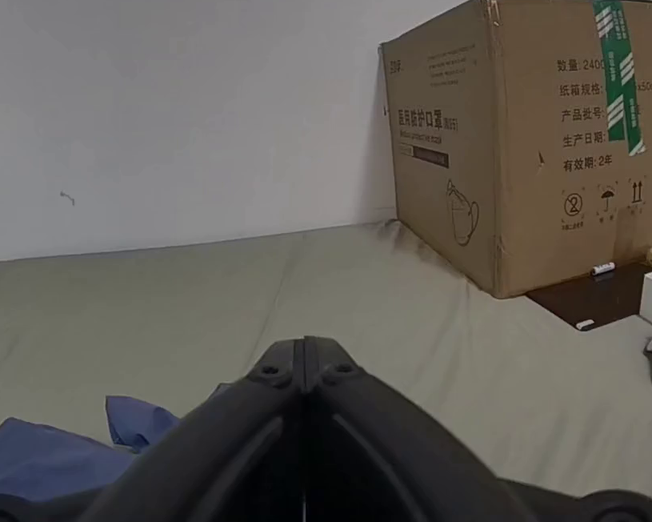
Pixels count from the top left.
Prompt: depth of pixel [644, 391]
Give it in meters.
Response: About 0.437 meters

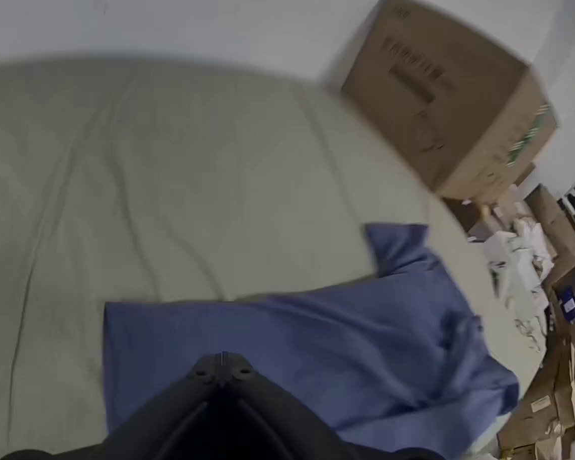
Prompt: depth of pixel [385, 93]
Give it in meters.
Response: About 0.907 meters

